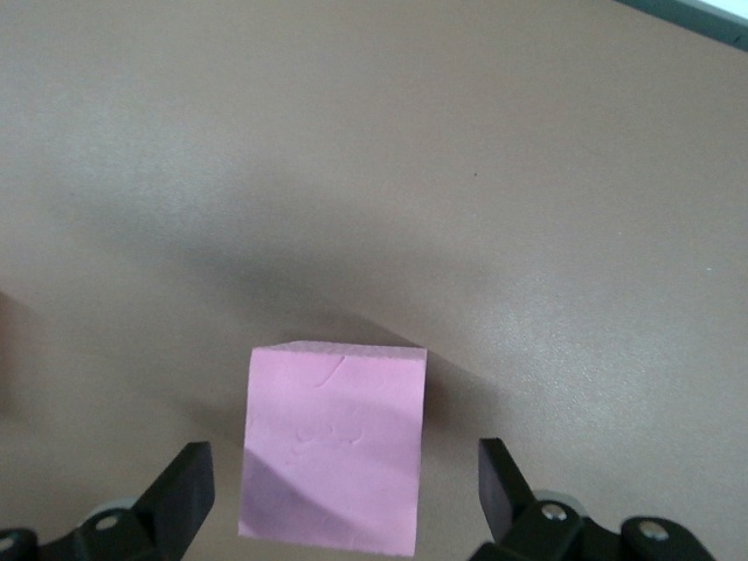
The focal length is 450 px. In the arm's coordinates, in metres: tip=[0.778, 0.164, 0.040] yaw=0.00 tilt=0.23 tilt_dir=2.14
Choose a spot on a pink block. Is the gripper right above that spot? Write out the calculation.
Pink block: pixel (331, 473)
Where the gripper would land: (346, 447)
Gap right in the image ≈ -0.003 m
Gap up in the image ≈ -0.005 m
Image right, in the arm's axes = (cos(yaw), sin(yaw)) = (cos(0.00), sin(0.00)) = (1.000, 0.000)
Image up, in the arm's axes = (-sin(yaw), cos(yaw)) = (0.000, 1.000)
Move = gap right · image right + gap up · image up = -0.003 · (1.000, 0.000) + (-0.005) · (0.000, 1.000) = (-0.003, -0.005) m
New position = tip + move = (0.778, 0.164) + (-0.003, -0.005) = (0.775, 0.159) m
Length of the move = √((-0.003)² + (-0.005)²) = 0.006 m
Lined up (within 0.02 m)? 0.006 < 0.02, so yes
